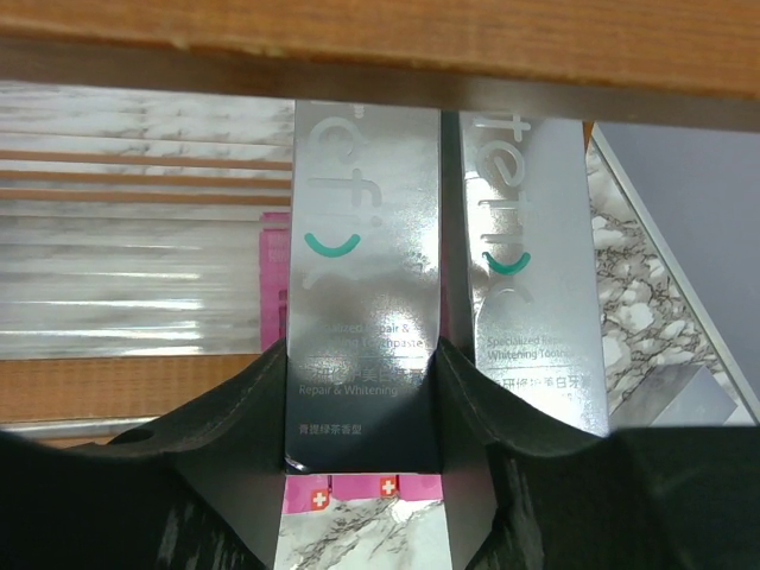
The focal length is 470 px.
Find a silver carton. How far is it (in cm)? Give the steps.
Pixel: (362, 321)
Opposite edges: (290, 287), (439, 287)
Span in pixels = 439 - 290 = 149 px
Real span ≈ 4.2 cm
Depth = focal length × real span / span in pixels = 470 × 4.2 / 149 = 13.2 cm
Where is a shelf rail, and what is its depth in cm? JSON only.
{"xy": [380, 59], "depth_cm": 4.0}
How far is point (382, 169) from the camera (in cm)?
13.4
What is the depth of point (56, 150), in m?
0.31
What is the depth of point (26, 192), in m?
0.30
